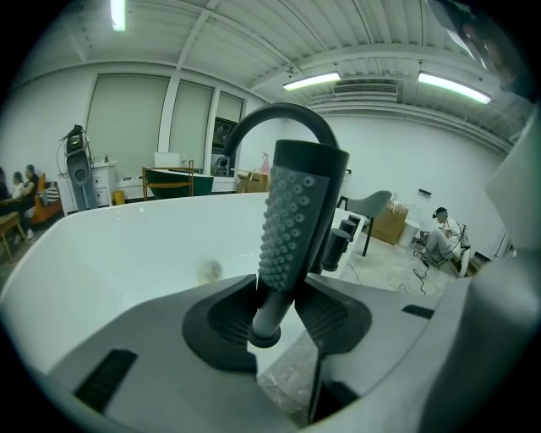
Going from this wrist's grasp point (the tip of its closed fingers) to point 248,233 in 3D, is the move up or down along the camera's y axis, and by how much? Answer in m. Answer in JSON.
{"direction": "down", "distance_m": 0.086}

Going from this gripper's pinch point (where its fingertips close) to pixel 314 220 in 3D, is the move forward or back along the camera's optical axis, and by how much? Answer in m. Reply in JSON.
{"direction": "back", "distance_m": 0.025}

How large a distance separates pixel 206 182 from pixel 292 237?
7.550 feet

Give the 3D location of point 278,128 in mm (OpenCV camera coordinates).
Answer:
(183, -2476, 3272)

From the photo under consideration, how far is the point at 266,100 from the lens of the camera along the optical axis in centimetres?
257.5

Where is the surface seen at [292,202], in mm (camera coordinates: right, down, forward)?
(13, -8, 85)

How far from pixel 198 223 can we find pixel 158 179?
5.021 ft

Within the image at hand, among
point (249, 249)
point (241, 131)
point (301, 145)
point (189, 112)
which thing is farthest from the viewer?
point (189, 112)

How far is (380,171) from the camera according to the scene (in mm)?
2134

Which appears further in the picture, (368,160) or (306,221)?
(368,160)

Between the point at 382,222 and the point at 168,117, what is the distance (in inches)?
161.29

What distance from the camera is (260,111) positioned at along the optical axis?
176 millimetres

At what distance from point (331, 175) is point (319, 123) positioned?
12.4cm

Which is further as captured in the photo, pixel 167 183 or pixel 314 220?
pixel 167 183

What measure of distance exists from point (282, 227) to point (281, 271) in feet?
0.12

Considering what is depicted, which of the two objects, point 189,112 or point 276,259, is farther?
point 189,112

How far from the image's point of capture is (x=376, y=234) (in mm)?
1782

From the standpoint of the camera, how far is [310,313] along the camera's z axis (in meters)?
0.09

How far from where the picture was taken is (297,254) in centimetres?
8.9

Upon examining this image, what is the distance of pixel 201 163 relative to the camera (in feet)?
8.08

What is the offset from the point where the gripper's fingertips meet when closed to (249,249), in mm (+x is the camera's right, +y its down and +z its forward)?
(-174, 209, 811)

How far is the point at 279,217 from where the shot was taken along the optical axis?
88mm

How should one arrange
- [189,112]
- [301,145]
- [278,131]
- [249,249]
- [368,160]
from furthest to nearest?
[278,131] > [368,160] > [189,112] > [249,249] > [301,145]

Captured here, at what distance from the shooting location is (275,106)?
0.542 feet

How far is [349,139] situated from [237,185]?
112.65 inches

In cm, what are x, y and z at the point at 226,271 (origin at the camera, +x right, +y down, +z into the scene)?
(-28.1, 35.1, 73.0)

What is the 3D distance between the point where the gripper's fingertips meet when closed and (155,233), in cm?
69.7
